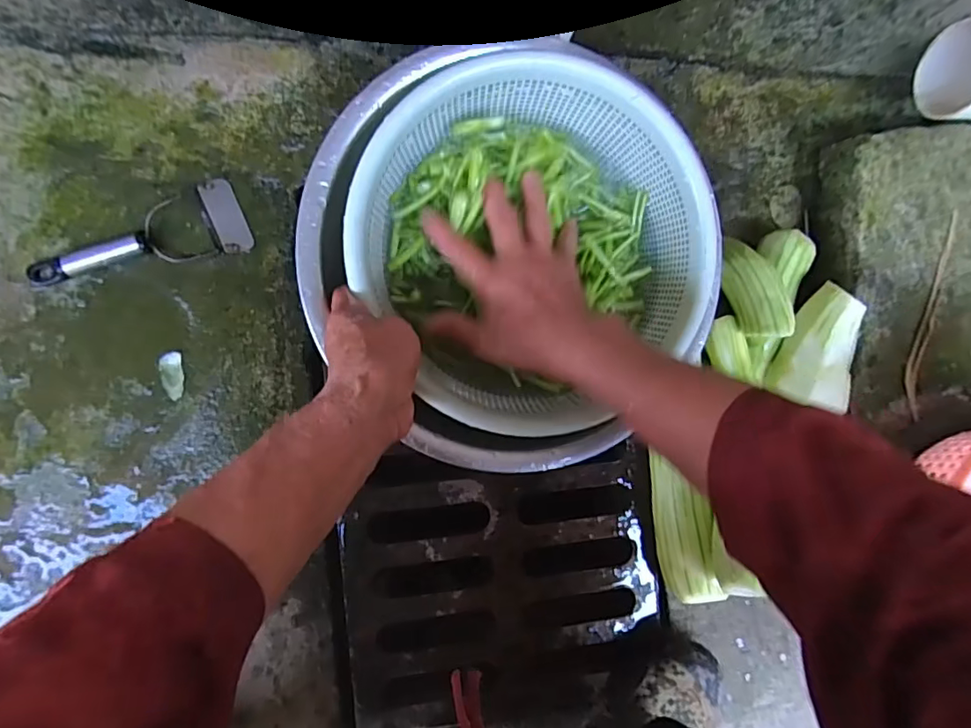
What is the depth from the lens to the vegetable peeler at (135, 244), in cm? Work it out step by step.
Edge pixels: (25, 270), (252, 231)
Actual size parallel to the image plane ≈ 18.8 cm
Apparent size = √((252 - 25)² + (270 - 231)²) = 230 px
Focal length ≈ 540 px
Depth = focal length · actual size / apparent size = 540 · 18.8 / 230 = 44.1 cm
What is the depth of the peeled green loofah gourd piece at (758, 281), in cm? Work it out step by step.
Edge pixels: (729, 237), (778, 338)
Actual size parallel to the image plane ≈ 9.7 cm
Apparent size = √((778 - 729)² + (338 - 237)²) = 112 px
Depth = focal length · actual size / apparent size = 540 · 9.7 / 112 = 46.8 cm
